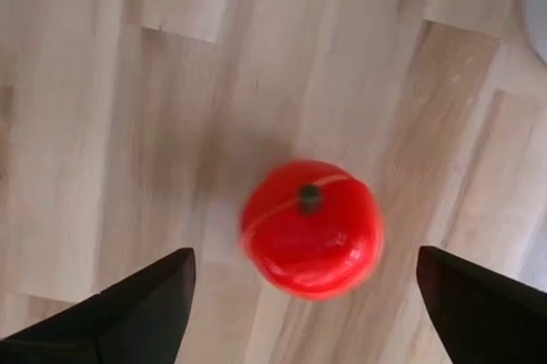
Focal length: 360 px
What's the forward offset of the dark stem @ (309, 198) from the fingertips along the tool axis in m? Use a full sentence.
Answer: For the fingertips to be even with the dark stem @ (309, 198), the arm must advance 0.024 m.
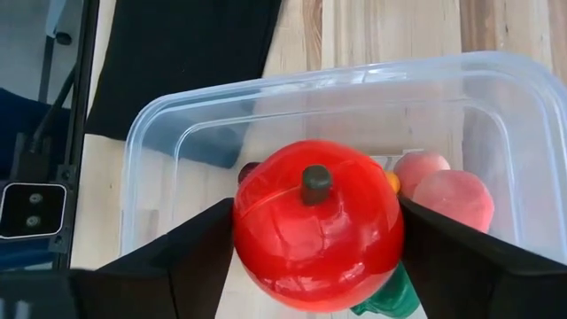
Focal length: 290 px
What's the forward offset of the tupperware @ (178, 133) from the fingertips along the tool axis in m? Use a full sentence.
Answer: For the fingertips to be even with the tupperware @ (178, 133), the arm must advance 0.054 m.
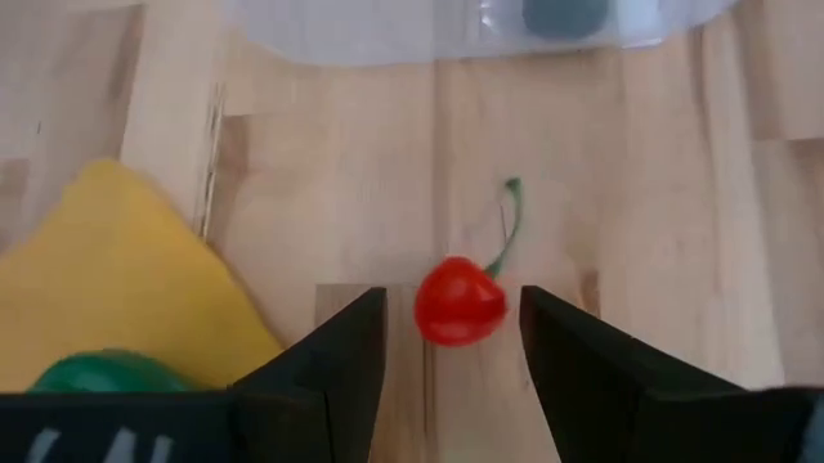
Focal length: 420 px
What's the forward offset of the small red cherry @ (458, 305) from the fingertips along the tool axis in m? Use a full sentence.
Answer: For the fingertips to be even with the small red cherry @ (458, 305), the arm must advance 0.005 m.
